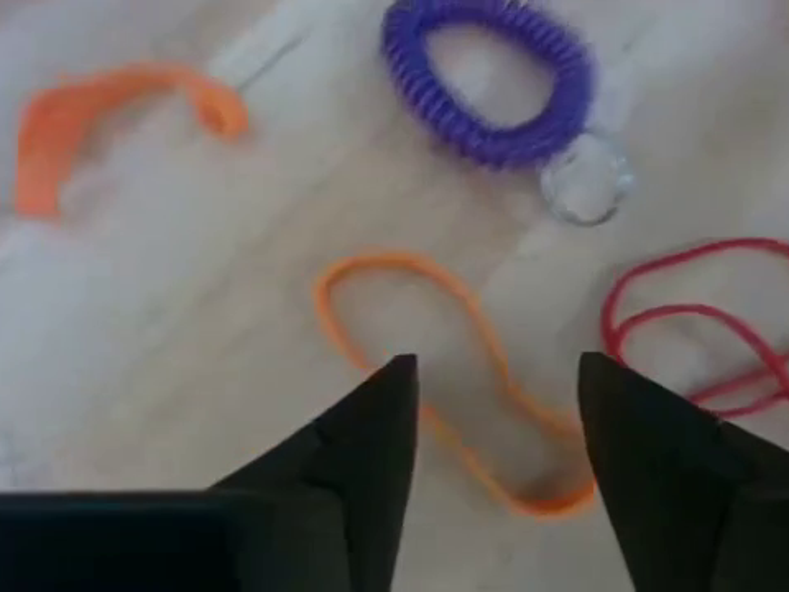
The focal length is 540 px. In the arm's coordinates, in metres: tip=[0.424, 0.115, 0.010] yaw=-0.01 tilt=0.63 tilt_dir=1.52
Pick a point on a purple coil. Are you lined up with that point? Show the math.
Purple coil: pixel (487, 74)
Spot straight below the gripper: (503, 391)
Error right in the picture ≈ -0.003 m
Error up in the picture ≈ 0.081 m
Picture right, in the arm's axes = (cos(yaw), sin(yaw)) = (cos(-0.01), sin(-0.01)) = (1.000, -0.010)
Picture up, in the arm's axes = (-sin(yaw), cos(yaw)) = (0.010, 1.000)
Move = error right × picture right + error up × picture up = -0.003 × (1.000, -0.010) + 0.081 × (0.010, 1.000) = (-0.002, 0.081) m
New position = tip + move = (0.424, 0.115) + (-0.002, 0.081) = (0.422, 0.196) m
Distance to move = √((-0.002)² + 0.081²) = 0.081 m
Lined up (within 0.02 m)? 0.081 ≥ 0.02, so no
